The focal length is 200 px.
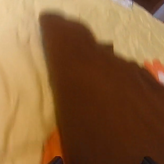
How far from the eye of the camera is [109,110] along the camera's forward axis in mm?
213

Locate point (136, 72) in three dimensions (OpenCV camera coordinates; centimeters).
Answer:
(8.3, -1.5, 29.7)

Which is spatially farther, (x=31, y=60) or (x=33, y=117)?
(x=31, y=60)

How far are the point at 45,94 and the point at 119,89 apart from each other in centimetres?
9.6

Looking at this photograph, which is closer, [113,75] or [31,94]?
[31,94]

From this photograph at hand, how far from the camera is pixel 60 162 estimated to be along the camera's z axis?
0.445 feet

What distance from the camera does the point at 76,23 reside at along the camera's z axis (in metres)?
0.32

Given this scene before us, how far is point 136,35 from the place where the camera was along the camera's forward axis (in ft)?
1.42

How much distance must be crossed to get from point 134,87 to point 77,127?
0.385 feet

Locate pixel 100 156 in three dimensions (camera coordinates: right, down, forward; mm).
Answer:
(16, 67, 170)

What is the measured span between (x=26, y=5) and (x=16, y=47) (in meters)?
0.11

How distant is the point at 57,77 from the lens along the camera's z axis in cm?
21.8

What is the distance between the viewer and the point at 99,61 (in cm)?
26.9

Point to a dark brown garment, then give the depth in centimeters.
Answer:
(105, 109), 21.3 centimeters

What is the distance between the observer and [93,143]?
0.18 metres

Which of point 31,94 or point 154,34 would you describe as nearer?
point 31,94

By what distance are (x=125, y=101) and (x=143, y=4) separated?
2.68 meters

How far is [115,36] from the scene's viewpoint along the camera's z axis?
1.236 ft
